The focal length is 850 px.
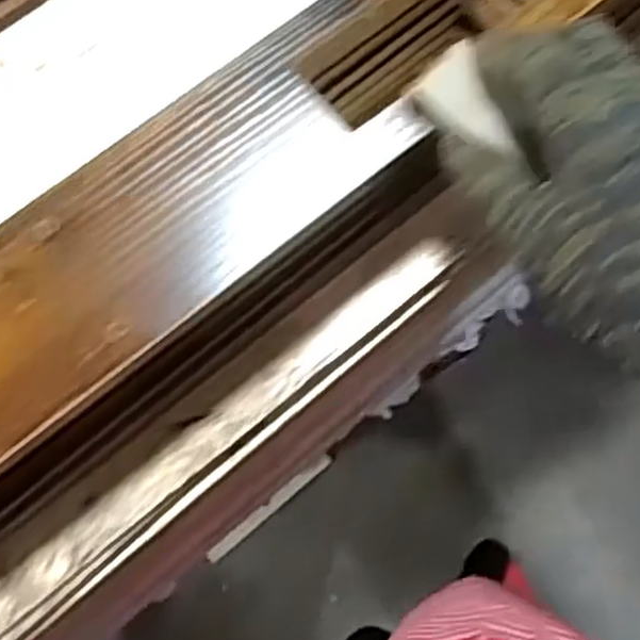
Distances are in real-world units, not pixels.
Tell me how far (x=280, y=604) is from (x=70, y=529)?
0.94 metres

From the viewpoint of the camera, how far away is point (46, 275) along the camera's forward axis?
1.183 ft

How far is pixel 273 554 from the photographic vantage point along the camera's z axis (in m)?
1.32

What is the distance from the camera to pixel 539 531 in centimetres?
135.3

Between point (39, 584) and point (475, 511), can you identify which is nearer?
point (39, 584)

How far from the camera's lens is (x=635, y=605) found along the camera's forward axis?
1302mm

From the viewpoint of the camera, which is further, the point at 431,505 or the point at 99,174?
the point at 431,505

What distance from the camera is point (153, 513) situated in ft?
1.43

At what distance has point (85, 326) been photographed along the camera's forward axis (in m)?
0.36

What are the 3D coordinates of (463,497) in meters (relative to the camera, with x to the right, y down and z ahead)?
(0.228, 0.274, 1.383)

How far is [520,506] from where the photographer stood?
136.3 cm

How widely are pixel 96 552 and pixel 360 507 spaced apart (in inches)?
37.62

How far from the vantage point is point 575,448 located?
1.29 meters

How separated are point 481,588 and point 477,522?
2.300ft

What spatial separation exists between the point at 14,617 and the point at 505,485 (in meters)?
1.04

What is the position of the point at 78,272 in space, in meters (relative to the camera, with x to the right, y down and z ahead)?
(-0.102, -0.021, 0.361)

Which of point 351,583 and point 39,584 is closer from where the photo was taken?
point 39,584

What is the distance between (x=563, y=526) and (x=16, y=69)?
1107mm

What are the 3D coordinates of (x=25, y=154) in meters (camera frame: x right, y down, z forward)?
(-0.174, -0.098, 0.495)

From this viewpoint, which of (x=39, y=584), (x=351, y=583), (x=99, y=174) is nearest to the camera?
(x=99, y=174)

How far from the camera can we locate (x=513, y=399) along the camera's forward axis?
1320 mm

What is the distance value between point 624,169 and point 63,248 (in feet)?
0.75

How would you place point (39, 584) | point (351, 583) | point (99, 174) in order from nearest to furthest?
point (99, 174) < point (39, 584) < point (351, 583)
